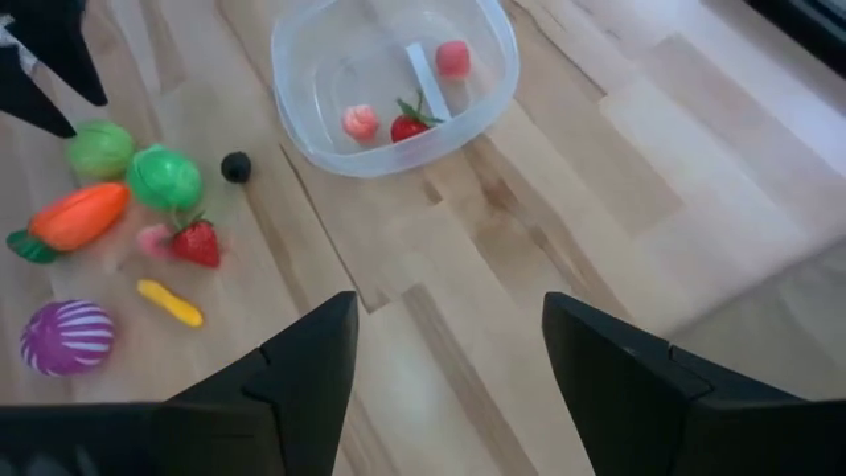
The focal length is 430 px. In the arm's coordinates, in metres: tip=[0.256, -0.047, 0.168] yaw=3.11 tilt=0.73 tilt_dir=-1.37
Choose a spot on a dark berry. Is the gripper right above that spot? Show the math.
Dark berry: at (235, 165)
Where the gripper would land: (495, 361)
Error right in the image ~ -0.193 m
Error up in the image ~ 0.149 m
Image right, in the arm's axes = (cos(yaw), sin(yaw)) = (cos(3.11), sin(3.11)) = (-1.000, 0.032)
Image up, in the arm's axes = (-sin(yaw), cos(yaw)) = (-0.032, -1.000)
Move = error right * image right + error up * image up = -0.193 * (-1.000, 0.032) + 0.149 * (-0.032, -1.000) = (0.188, -0.155) m
Target = tip + move = (0.256, -0.047) + (0.188, -0.155) = (0.444, -0.202) m
Length of the move = sqrt(0.188**2 + (-0.155)**2) = 0.244 m
Lined up (within 0.02 m)? 0.244 >= 0.02, so no
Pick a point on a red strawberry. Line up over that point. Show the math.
Red strawberry: at (194, 249)
Where the gripper would land: (495, 361)
Error right in the image ~ -0.212 m
Error up in the image ~ 0.079 m
Image right, in the arm's axes = (cos(yaw), sin(yaw)) = (cos(3.11), sin(3.11)) = (-1.000, 0.032)
Image up, in the arm's axes = (-sin(yaw), cos(yaw)) = (-0.032, -1.000)
Move = error right * image right + error up * image up = -0.212 * (-1.000, 0.032) + 0.079 * (-0.032, -1.000) = (0.209, -0.086) m
Target = tip + move = (0.256, -0.047) + (0.209, -0.086) = (0.465, -0.133) m
Length of the move = sqrt(0.209**2 + (-0.086)**2) = 0.226 m
Lined up to begin with (within 0.02 m)? 0.226 >= 0.02, so no
